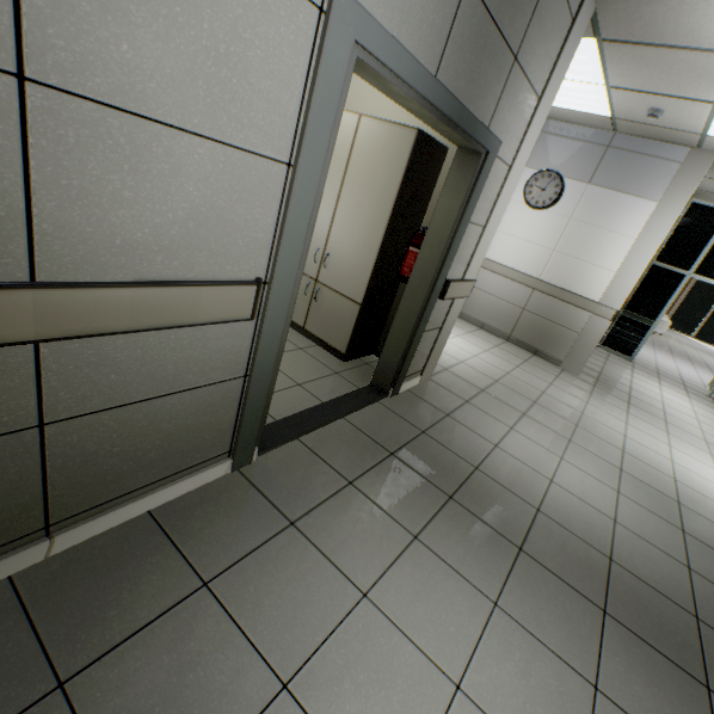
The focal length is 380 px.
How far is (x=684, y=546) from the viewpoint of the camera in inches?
112

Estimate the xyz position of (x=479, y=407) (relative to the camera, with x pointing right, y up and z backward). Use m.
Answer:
(1.27, -0.53, -3.92)

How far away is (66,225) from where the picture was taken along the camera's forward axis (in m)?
1.07

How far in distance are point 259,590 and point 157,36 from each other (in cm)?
195

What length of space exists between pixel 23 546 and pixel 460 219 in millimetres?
3033

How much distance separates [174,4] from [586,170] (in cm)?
622

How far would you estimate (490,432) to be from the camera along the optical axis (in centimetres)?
351

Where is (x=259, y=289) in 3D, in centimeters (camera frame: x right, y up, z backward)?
(-42, 29, -165)

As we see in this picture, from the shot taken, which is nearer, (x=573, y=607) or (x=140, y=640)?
(x=140, y=640)

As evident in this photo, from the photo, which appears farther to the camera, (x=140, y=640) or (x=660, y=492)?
(x=660, y=492)

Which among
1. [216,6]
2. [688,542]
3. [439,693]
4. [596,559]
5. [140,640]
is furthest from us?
[688,542]

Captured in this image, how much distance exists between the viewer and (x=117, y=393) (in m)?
1.43

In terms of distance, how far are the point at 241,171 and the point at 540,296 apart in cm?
591

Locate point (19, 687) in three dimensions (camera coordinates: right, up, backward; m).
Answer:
(-1.03, -1.01, -1.17)

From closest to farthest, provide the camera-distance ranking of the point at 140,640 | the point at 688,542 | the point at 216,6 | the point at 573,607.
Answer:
the point at 216,6
the point at 140,640
the point at 573,607
the point at 688,542

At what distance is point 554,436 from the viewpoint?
3.85 m

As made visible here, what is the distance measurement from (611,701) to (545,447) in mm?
2152

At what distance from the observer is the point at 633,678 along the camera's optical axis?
1.77 meters

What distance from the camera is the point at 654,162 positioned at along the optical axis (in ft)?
16.8

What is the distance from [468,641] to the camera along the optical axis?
67.0 inches

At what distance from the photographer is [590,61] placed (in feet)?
12.0

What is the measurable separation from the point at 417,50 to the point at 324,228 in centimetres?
204

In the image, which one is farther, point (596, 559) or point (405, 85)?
point (596, 559)
